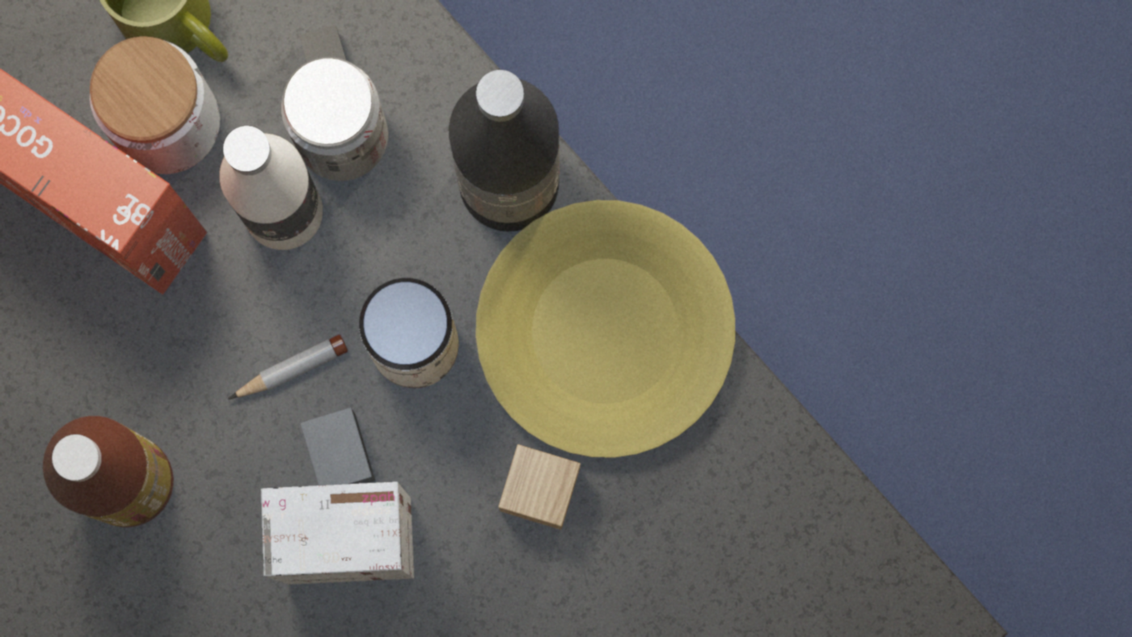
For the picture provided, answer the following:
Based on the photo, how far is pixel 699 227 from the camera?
2.720 meters

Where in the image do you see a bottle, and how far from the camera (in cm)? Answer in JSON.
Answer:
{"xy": [270, 188], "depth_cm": 178.0}

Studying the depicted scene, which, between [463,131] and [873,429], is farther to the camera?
[873,429]

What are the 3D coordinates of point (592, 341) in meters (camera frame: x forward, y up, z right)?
(1.934, -0.017, 0.020)

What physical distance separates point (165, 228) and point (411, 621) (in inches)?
13.55

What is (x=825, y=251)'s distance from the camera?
2717 mm

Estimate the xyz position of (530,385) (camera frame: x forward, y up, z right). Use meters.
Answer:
(1.923, -0.050, -0.027)

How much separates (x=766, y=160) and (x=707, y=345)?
32.89 inches

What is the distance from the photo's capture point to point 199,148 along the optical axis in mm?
1921

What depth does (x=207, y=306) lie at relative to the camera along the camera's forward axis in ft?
6.368

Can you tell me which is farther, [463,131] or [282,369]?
[282,369]

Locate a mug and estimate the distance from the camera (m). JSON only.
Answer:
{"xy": [171, 27], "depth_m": 1.890}

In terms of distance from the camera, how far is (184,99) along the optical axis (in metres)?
1.845

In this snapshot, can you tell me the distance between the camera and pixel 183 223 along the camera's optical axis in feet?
6.115

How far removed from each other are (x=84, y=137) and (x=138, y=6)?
23.7 centimetres

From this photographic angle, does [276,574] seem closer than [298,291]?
Yes

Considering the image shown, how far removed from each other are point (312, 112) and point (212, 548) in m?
0.337

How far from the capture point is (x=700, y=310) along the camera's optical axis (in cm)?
192.9

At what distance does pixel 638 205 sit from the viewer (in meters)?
1.930
